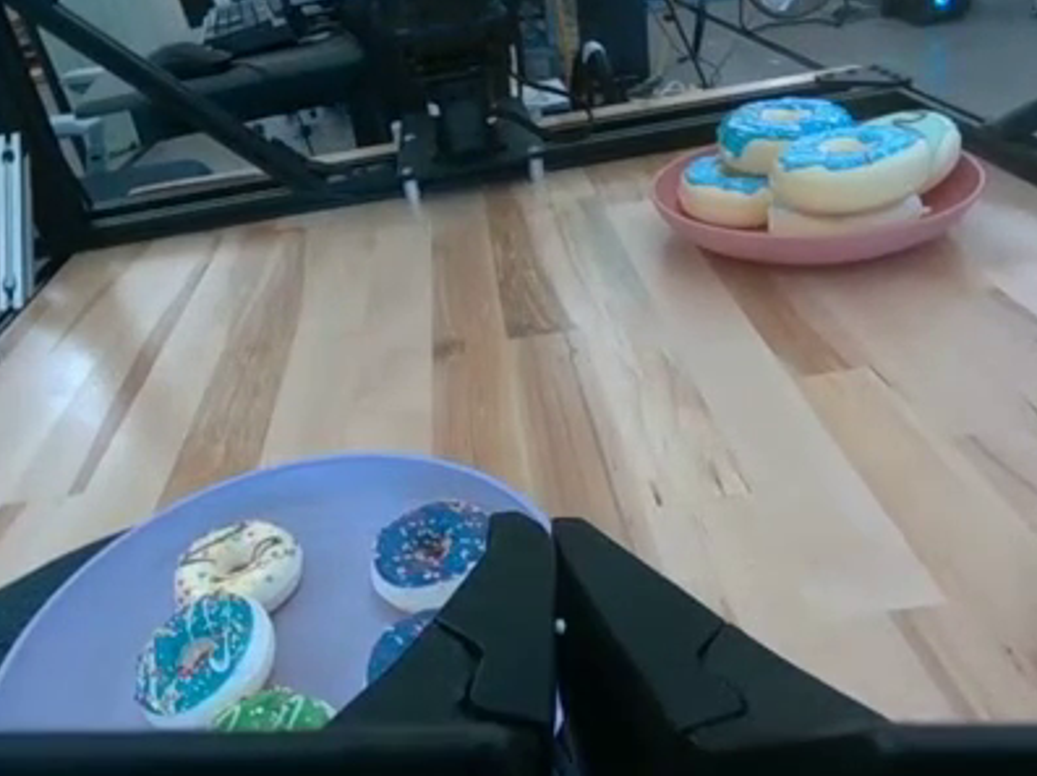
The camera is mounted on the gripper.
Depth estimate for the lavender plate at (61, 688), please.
28.2 cm
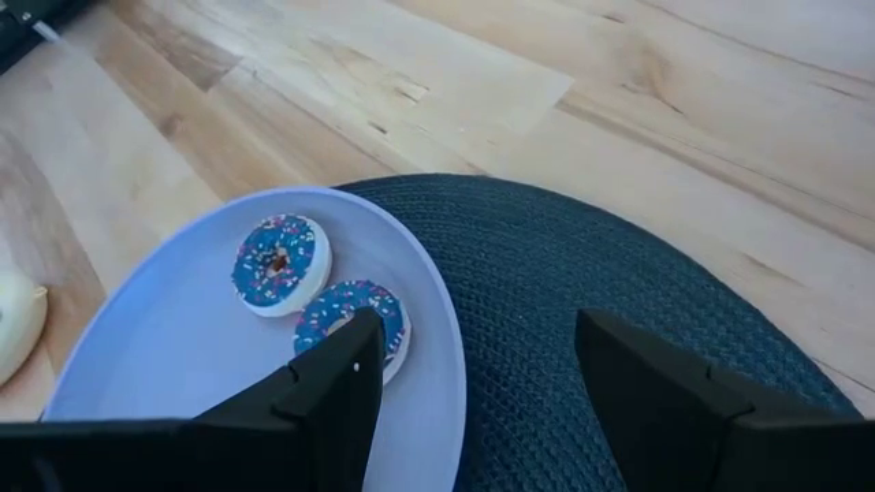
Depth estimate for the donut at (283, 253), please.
20.2 cm
